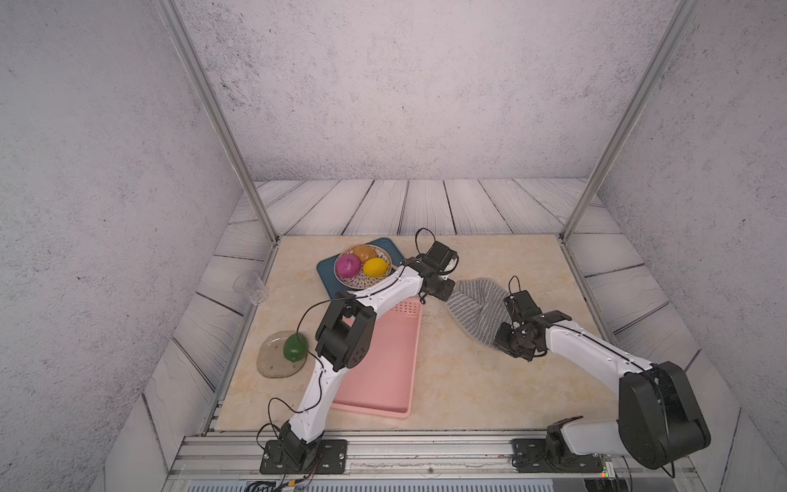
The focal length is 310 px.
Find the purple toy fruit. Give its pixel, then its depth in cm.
(347, 265), 105.7 cm
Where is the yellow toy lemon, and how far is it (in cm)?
(376, 267), 108.0 cm
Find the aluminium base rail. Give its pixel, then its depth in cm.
(337, 454), 74.6 cm
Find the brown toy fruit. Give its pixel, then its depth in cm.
(365, 252), 111.5 cm
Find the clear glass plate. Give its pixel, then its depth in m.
(272, 361), 0.895 m
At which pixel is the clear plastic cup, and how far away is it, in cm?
(250, 284), 104.8 cm
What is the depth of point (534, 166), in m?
1.044
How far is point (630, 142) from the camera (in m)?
0.924
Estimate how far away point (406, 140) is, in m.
0.978
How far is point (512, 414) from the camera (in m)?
0.812
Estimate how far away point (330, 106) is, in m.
0.896
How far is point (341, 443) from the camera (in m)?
0.762
